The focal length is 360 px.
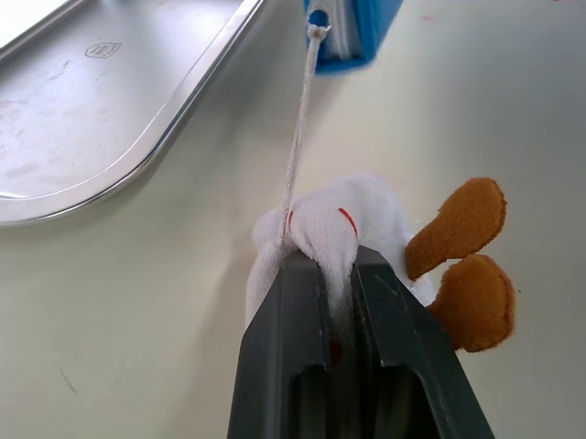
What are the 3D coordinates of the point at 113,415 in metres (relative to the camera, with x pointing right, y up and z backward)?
(-0.053, -0.058, -0.104)

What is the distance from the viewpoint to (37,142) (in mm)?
195

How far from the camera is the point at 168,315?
0.121m

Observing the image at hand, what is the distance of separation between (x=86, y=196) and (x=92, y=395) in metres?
0.085

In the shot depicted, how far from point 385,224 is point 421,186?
4.8 centimetres

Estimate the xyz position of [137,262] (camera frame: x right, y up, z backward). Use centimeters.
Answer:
(-5.9, -1.7, -13.5)

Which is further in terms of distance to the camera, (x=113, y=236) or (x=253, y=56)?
(x=253, y=56)

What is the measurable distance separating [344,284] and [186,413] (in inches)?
2.56

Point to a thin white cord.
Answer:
(298, 145)

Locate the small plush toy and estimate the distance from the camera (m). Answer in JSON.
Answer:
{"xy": [363, 229], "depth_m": 0.097}

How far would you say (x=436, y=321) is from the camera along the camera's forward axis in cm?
7.0

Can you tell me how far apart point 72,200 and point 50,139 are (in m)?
0.064

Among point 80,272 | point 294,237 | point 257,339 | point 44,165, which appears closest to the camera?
point 257,339

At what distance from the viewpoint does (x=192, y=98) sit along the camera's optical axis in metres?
0.195

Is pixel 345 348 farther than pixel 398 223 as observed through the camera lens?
No

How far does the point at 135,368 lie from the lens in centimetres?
11.2

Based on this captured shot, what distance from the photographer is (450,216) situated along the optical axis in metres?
0.081

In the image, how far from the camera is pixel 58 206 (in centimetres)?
15.3

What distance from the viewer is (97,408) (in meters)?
0.106
